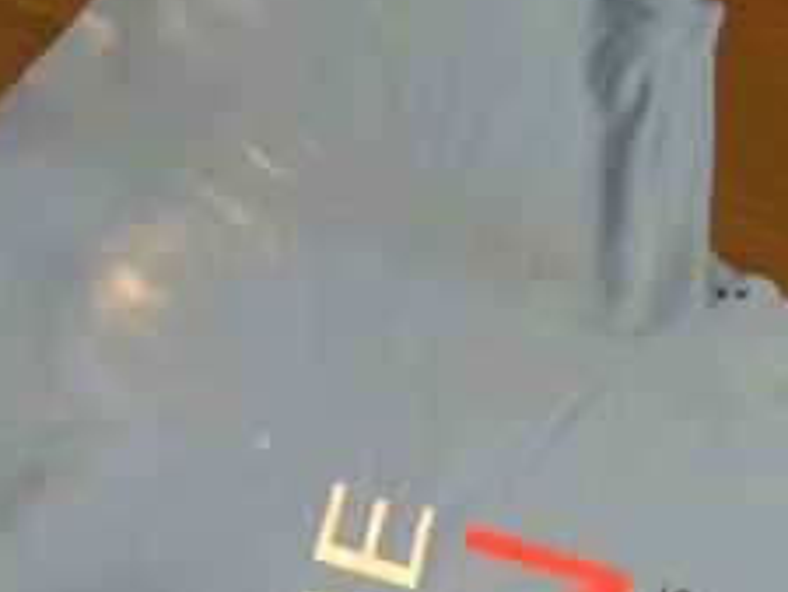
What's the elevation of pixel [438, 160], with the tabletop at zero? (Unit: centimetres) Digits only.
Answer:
0.0
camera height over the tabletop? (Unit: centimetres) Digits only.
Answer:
29.4
